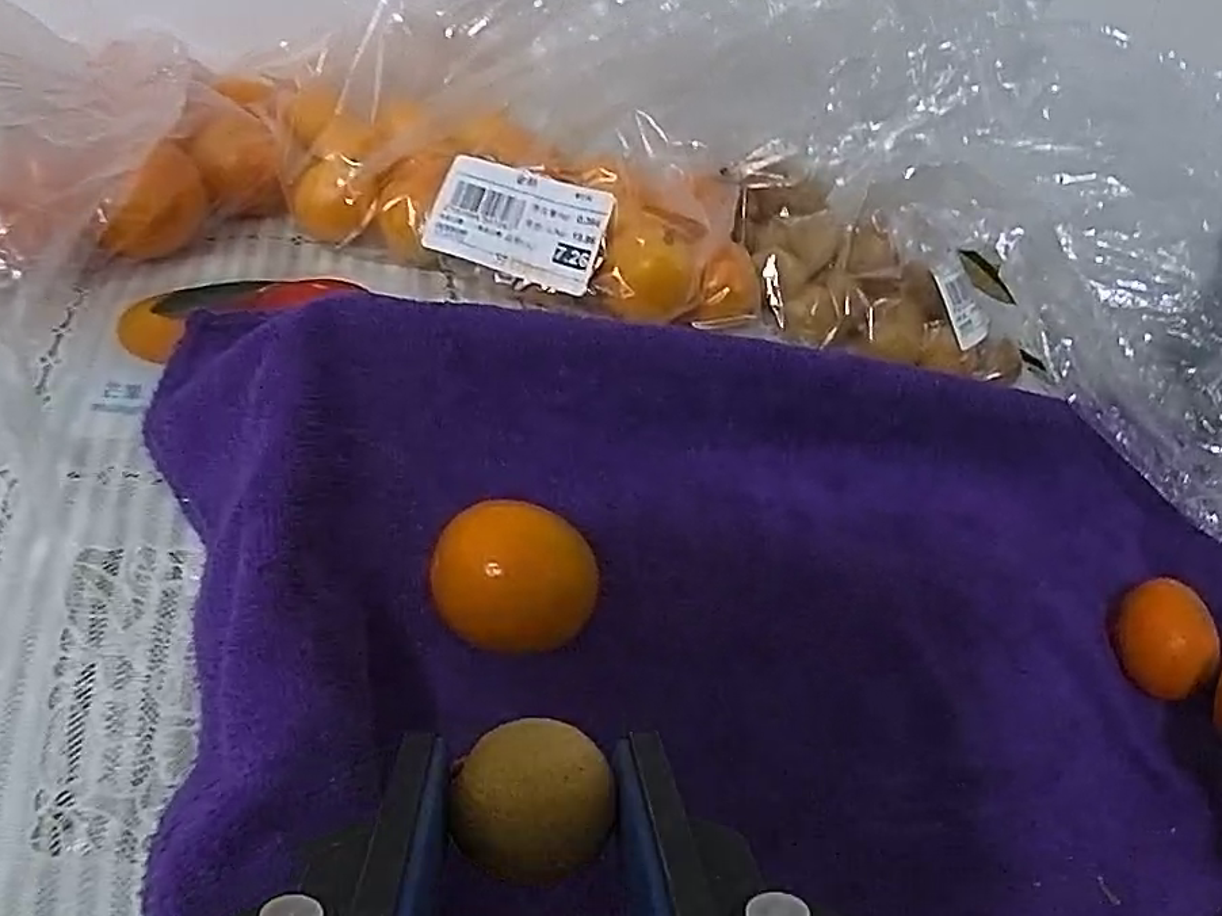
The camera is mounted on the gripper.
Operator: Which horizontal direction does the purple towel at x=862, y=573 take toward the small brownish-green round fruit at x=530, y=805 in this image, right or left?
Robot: left
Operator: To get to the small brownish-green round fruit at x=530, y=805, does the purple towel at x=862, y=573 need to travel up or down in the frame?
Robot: down
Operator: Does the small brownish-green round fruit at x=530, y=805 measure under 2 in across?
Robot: yes
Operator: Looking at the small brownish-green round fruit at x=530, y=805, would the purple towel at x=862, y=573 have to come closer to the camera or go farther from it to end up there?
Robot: closer
